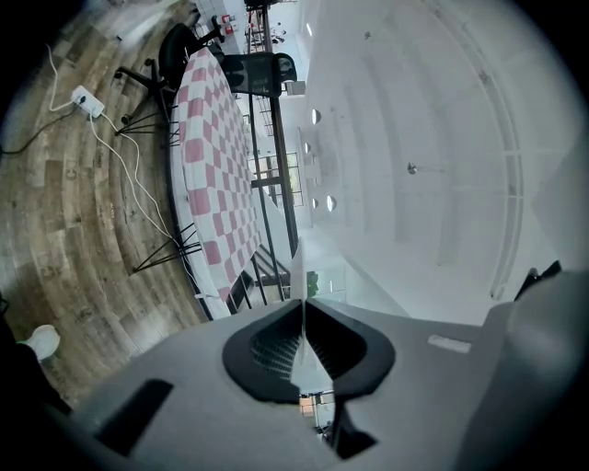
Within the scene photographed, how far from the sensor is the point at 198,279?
1187mm

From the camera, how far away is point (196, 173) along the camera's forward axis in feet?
1.356

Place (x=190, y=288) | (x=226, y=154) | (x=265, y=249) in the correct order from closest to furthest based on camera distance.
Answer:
(x=226, y=154)
(x=190, y=288)
(x=265, y=249)

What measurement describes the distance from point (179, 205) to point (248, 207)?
0.732 m

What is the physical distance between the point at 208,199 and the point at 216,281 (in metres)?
0.318

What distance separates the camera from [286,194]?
115.1cm

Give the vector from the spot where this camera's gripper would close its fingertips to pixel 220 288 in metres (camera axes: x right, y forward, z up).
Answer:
(-0.310, 0.381, -0.159)

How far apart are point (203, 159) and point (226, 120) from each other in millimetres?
424

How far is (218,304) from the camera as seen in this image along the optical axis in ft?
4.683

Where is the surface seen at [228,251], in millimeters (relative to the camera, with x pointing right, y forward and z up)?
(-292, 561, -72)

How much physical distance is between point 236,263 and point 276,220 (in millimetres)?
2384

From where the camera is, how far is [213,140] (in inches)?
19.10

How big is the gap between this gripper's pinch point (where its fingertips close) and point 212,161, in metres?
0.628

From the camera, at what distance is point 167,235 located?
96.4cm

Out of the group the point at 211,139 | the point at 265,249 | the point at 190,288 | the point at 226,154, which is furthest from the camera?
the point at 265,249

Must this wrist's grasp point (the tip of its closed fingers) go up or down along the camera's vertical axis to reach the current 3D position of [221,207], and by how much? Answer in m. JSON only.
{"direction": "up", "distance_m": 0.171}

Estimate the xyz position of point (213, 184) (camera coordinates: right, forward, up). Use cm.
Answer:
(-33.3, 49.5, 20.4)

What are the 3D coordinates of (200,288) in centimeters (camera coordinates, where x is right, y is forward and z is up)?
(-99.3, 121.5, -55.2)

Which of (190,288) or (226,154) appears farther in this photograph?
(190,288)

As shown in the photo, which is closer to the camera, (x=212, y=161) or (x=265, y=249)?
(x=212, y=161)

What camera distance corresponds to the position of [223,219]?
552mm

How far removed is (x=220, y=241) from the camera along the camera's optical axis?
50.8 cm

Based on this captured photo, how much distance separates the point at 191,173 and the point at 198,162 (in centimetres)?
4.6

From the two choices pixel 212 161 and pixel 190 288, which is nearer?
pixel 212 161

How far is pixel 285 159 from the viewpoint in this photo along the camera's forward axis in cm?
108.6

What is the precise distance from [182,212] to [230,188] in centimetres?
80.8
